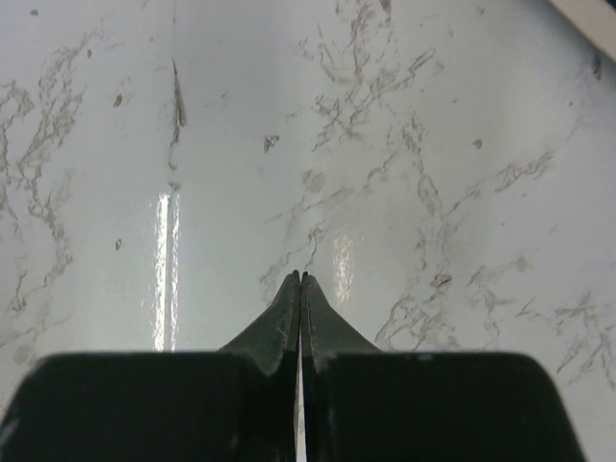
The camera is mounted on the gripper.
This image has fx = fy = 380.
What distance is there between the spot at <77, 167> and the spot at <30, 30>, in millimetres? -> 74 mm.
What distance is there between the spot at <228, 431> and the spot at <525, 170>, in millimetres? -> 235 mm.
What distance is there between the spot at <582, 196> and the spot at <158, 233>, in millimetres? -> 249 mm.
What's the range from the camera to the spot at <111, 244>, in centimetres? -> 21.0 cm.
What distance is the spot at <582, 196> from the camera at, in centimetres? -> 22.1 cm.
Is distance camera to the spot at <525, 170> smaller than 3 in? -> No.
